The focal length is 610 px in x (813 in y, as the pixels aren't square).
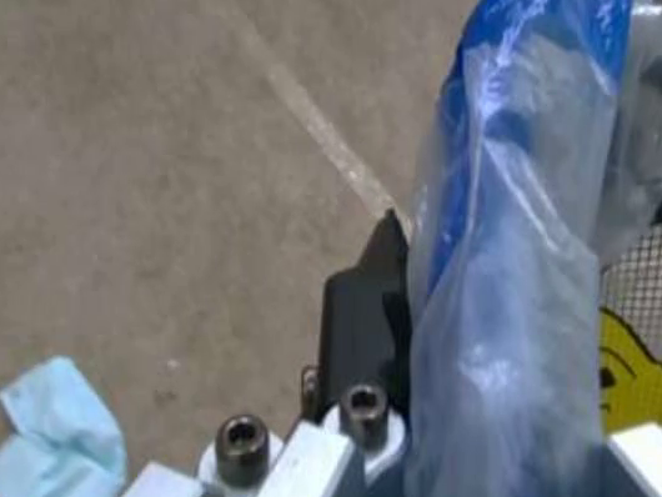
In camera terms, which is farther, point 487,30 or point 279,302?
point 279,302

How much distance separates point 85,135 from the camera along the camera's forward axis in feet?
2.015

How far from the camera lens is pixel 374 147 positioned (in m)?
0.773

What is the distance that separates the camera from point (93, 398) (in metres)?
0.438

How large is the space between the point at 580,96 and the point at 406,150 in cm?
70.8

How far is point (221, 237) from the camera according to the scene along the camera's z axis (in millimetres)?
599

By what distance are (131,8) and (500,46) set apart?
74.1 centimetres

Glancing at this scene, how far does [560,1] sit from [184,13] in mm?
761

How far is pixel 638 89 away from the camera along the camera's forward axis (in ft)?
0.520

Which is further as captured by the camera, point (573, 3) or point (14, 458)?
point (14, 458)

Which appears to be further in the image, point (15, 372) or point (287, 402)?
point (287, 402)

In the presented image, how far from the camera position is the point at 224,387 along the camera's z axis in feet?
1.660

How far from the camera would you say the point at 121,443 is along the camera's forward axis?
0.422 m

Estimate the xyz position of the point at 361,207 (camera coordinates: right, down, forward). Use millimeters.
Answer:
(37, -35, 698)

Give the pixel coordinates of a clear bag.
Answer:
[516,340]

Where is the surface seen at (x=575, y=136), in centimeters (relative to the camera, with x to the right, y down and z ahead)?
(3.9, -1.3, 9.6)

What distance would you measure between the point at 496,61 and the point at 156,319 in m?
0.464

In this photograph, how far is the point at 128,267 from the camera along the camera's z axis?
54.2cm
